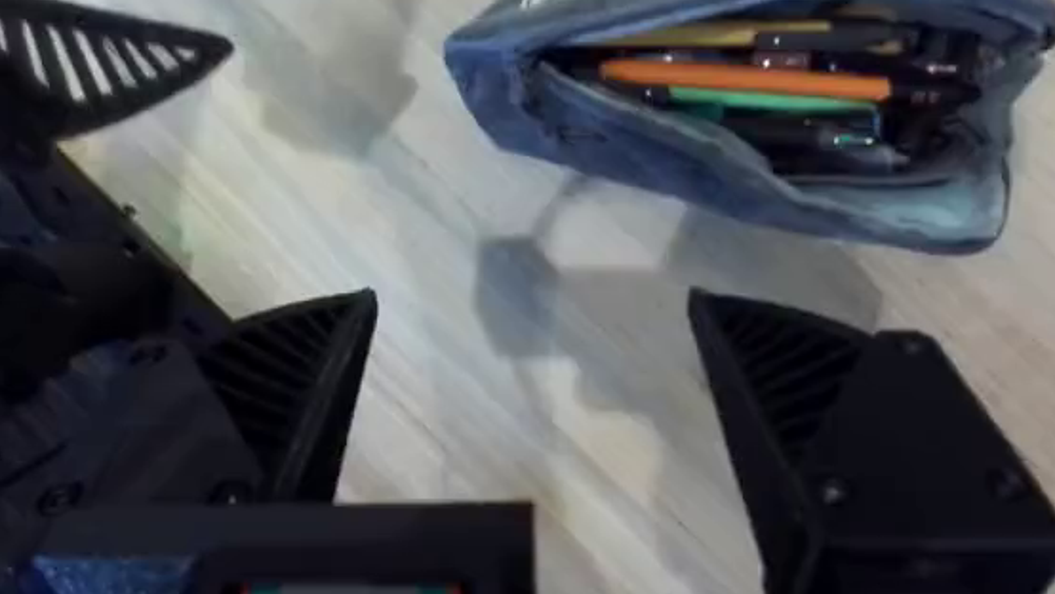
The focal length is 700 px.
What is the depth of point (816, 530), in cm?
10.3
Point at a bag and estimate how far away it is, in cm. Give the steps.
Position in the image: (555, 115)
Opposite edges: (451, 35), (1011, 117)
Size in pixels = sqrt((1011 - 451)^2 + (117 - 35)^2) = 566 px
Real size: about 23.3 cm
Distance = focal length * real size / size in pixels = 700 * 23.3 / 566 = 28.8 cm
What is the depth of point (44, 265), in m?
0.343
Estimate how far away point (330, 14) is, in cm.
36.5
